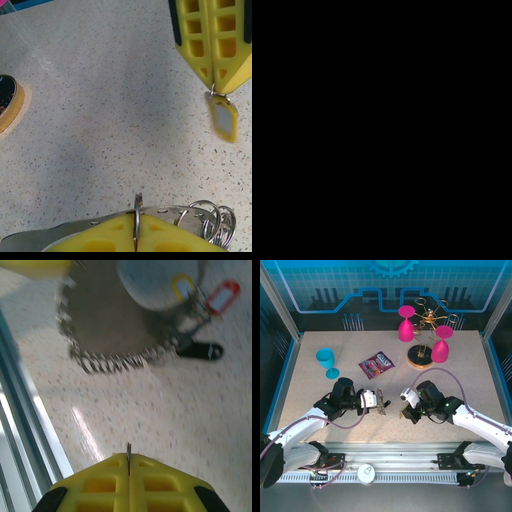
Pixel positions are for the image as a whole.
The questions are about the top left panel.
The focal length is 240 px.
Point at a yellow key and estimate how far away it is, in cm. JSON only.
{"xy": [224, 118], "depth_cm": 14.7}
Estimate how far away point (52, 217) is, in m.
0.275
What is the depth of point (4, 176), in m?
0.334
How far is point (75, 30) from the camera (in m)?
0.499
